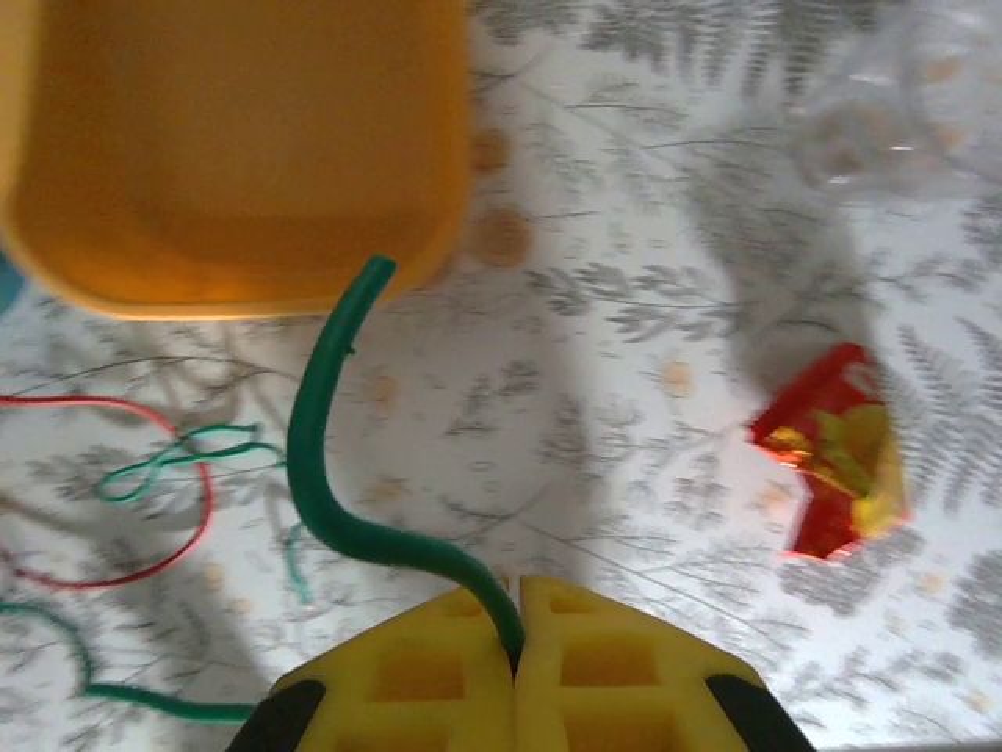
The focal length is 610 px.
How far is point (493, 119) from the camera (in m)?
0.276
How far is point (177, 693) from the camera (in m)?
0.284
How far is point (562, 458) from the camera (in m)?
0.290
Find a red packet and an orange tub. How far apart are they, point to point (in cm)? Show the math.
Red packet: pixel (830, 455), depth: about 25.4 cm
Orange tub: pixel (237, 141), depth: about 26.4 cm
Offset across the image: about 28.7 cm
Depth offset = 26.4 - 25.4 = 1.0 cm
Distance = sqrt(offset across the image^2 + depth offset^2) = sqrt(28.7^2 + 1.0^2) = 28.7 cm
